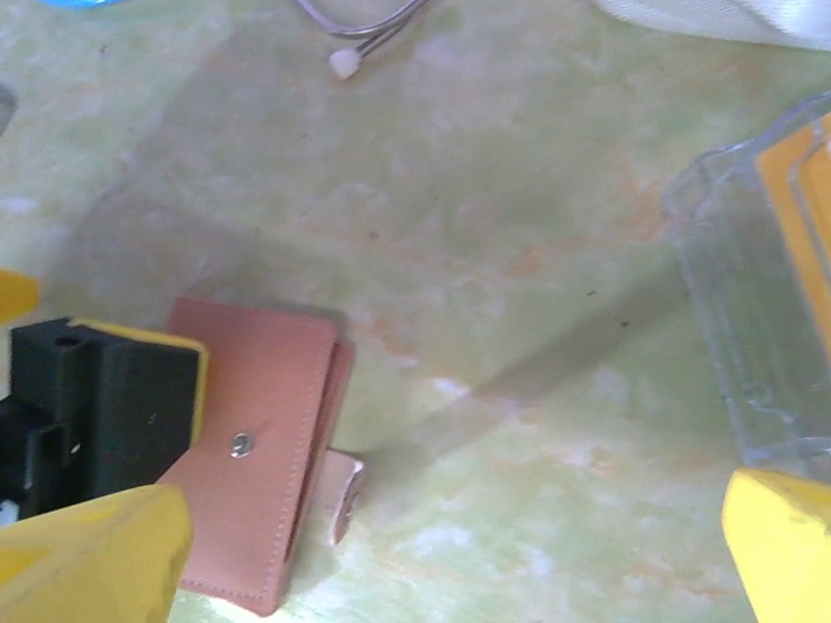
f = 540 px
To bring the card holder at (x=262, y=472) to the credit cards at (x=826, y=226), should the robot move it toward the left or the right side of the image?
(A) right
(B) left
(A)

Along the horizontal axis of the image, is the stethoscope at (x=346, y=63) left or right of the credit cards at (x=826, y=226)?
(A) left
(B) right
(A)

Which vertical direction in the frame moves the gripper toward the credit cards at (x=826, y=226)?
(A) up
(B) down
(A)

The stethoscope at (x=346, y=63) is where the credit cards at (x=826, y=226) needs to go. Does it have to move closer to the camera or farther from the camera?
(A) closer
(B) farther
(B)

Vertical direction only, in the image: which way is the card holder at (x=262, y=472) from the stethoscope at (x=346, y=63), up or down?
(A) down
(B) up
(A)

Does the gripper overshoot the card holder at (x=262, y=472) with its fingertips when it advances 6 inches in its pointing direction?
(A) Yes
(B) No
(A)

